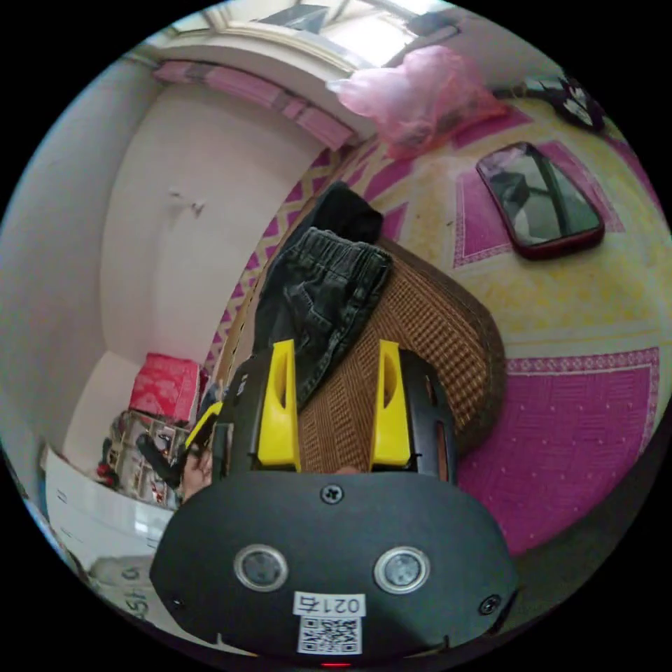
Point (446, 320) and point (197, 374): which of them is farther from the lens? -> Point (197, 374).
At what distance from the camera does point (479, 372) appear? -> Around 17.2 cm.
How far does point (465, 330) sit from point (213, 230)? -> Around 280.1 cm.
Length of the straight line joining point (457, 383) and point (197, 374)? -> Around 416.7 cm.
